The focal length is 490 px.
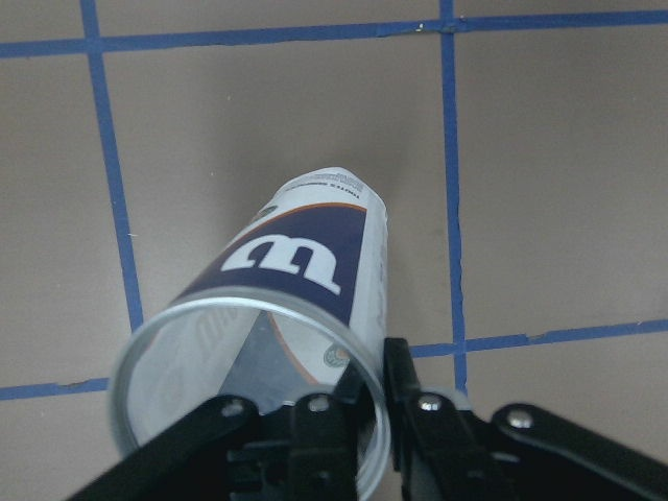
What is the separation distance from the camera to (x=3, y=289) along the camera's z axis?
1.131ft

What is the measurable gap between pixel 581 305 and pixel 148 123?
352 millimetres

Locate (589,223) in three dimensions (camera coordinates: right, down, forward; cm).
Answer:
(19.0, -1.9, 37.6)

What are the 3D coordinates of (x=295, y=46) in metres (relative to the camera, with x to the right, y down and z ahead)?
(-0.032, -0.140, 0.337)

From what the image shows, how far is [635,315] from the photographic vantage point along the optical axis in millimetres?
391

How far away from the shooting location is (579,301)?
1.262ft

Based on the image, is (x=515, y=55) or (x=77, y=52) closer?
(x=77, y=52)

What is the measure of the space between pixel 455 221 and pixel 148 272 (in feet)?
0.747

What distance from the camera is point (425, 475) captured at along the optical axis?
0.094m

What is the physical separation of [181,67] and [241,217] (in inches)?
4.31

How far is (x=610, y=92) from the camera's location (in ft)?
1.186

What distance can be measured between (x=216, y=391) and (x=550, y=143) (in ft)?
0.993

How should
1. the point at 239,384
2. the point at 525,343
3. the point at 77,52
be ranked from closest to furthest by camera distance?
the point at 239,384
the point at 77,52
the point at 525,343

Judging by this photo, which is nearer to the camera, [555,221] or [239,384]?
[239,384]

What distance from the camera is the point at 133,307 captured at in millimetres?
355

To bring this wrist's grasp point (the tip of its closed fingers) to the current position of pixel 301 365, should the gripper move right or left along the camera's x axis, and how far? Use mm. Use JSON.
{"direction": "left", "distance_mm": 28}

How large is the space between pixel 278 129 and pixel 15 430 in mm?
297

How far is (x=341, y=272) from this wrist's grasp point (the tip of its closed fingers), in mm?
33

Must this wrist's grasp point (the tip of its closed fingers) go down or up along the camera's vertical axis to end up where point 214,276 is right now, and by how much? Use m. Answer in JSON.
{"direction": "up", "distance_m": 0.030}

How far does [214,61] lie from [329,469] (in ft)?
1.023

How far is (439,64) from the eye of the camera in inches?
13.68

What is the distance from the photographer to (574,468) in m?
0.091

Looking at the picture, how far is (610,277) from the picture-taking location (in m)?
0.384

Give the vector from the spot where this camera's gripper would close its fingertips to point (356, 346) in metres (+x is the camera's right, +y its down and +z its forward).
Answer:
(-0.008, -0.012, -0.025)

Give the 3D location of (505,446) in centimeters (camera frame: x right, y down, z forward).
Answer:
(3.5, 4.2, 10.3)

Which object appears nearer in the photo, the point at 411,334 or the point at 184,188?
the point at 184,188

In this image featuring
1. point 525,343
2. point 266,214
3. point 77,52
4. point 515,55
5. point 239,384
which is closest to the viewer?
point 239,384
